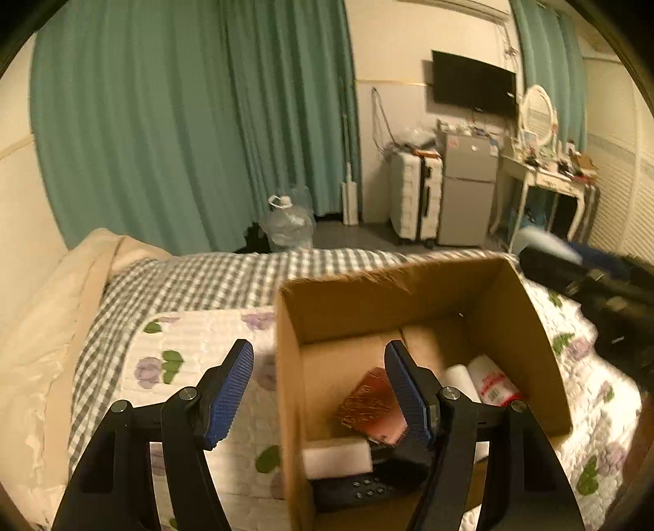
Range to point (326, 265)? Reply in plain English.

It's about 14.4 in away.

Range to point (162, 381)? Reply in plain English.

It's about 9.0 in away.

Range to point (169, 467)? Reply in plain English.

It's about 1.6 in away.

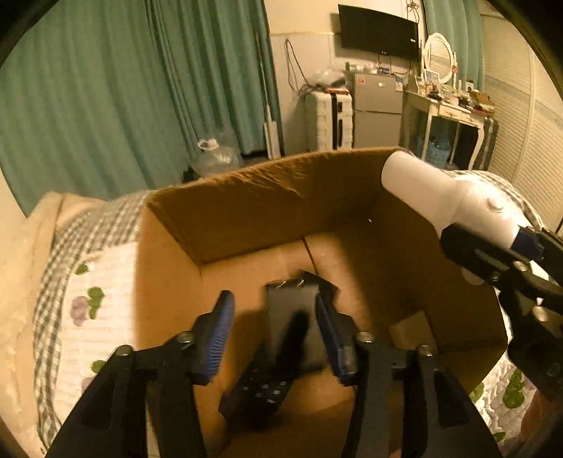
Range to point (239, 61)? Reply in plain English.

It's about 51.9 in away.

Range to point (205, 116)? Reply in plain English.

It's about 64.6 in away.

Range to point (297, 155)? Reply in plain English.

It's about 5.6 in away.

